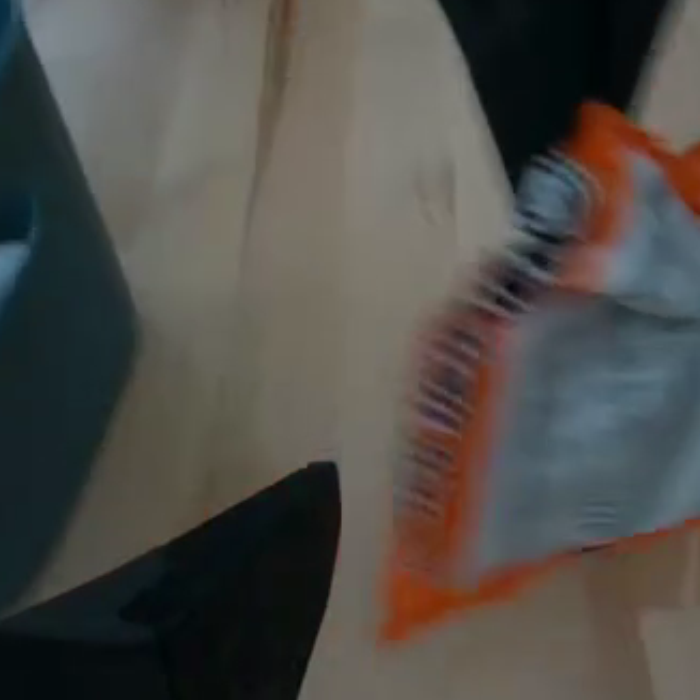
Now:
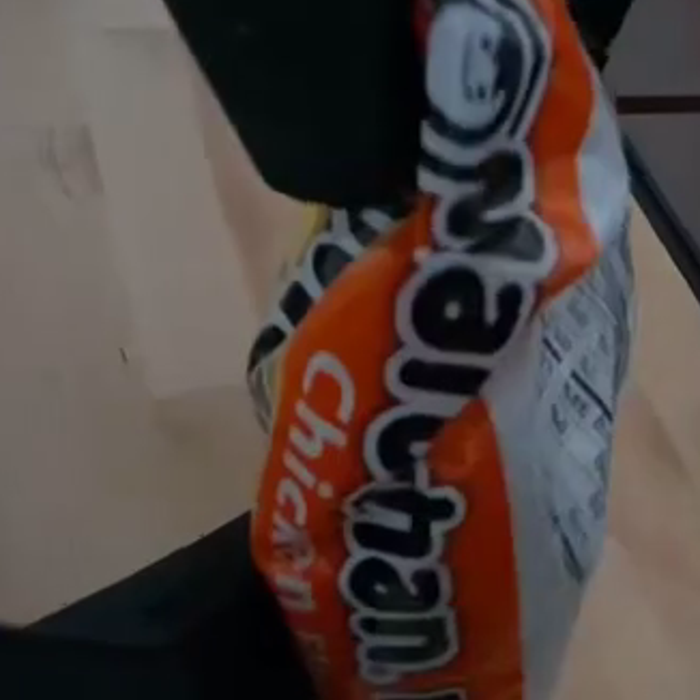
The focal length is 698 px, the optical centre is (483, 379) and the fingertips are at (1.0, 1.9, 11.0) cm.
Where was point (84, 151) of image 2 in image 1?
[446, 181]
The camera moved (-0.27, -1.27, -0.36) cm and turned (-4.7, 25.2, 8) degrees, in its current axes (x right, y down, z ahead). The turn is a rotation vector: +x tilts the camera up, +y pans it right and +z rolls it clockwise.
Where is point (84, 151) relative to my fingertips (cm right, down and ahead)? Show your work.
In image 1: (446, 181)
Lens distortion: small
With the camera's turn undone = (446, 181) rotated by (4.7, -25.2, -8) degrees = (63, 115)
Disparity in y = 115 - 151 = -36 px
Pixels from centre = 115 - 379 = -264 px
Depth = (focal length × move down - pixels from centre × move ahead) / disparity = (698 × (-1.27) - (-264) × (-0.36)) / (-36) = (-886.46 - 95.04) / (-36) = -981.5 / (-36) = 27.3 cm
Right of the camera ≈ -15.8 cm
Down from the camera ≈ -9.0 cm
Offset = (right, down, depth) - fingertips = (-15.8, -9.0, 27.3) - (1.0, 1.9, 11.0) = (-16.8, -10.9, 16.3) cm
Between the fingers? no
